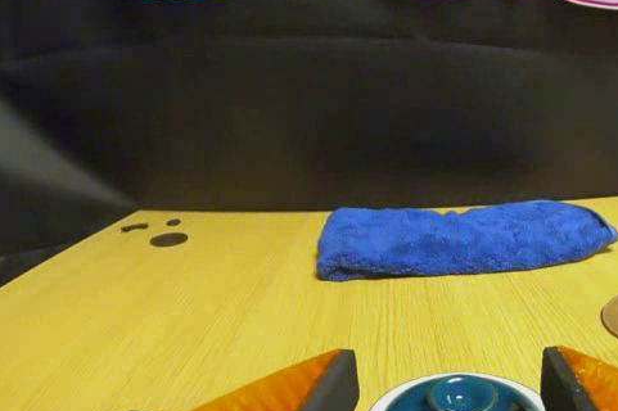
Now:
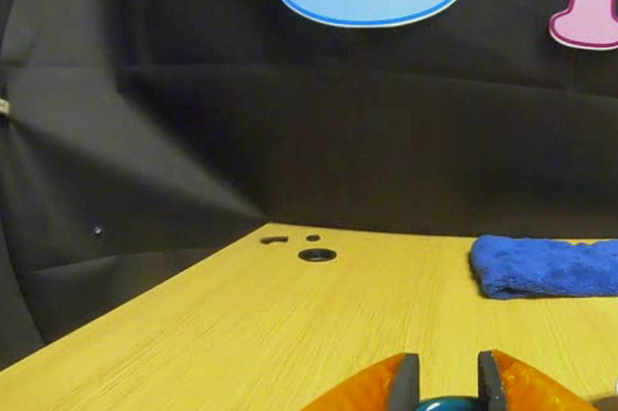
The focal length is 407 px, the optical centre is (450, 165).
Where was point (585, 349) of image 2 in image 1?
[409, 342]
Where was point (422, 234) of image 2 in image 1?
[289, 211]
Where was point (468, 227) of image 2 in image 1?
[335, 200]
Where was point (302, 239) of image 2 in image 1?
[162, 224]
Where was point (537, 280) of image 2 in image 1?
[375, 257]
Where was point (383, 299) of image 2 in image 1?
[208, 286]
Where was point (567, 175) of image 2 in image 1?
[426, 136]
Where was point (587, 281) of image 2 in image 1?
[438, 257]
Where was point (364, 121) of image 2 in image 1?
[202, 94]
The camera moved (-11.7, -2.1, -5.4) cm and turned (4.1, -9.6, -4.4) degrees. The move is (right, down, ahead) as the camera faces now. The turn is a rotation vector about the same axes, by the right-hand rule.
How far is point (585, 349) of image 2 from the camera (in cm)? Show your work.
In image 1: (409, 342)
Lens distortion: too large to triangulate
Estimated depth ≈ 31.8 cm
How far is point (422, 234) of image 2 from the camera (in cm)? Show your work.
In image 1: (289, 211)
Lens distortion: too large to triangulate
Estimated depth ≈ 64.4 cm
